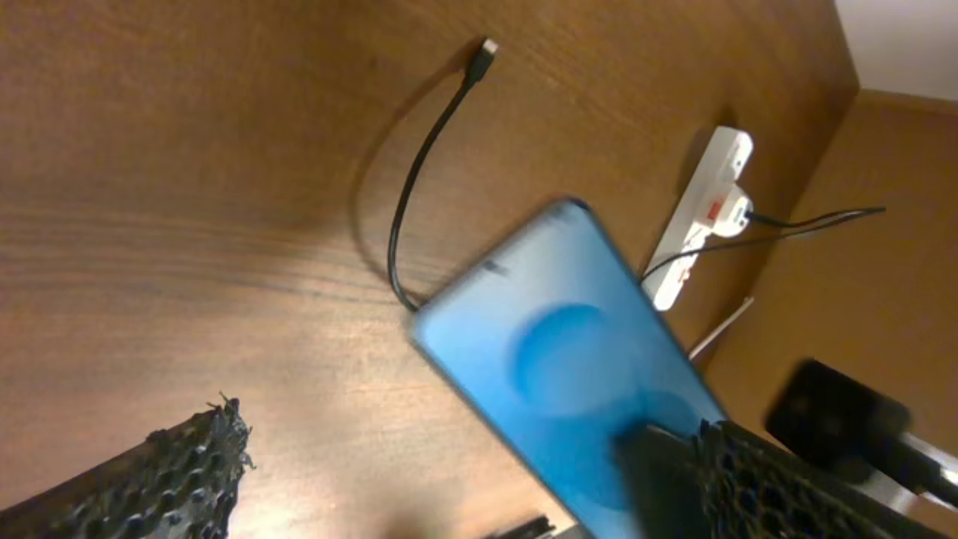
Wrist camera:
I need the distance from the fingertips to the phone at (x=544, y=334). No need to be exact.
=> 8 cm
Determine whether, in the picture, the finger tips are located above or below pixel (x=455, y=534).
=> above
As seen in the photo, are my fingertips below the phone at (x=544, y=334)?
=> yes
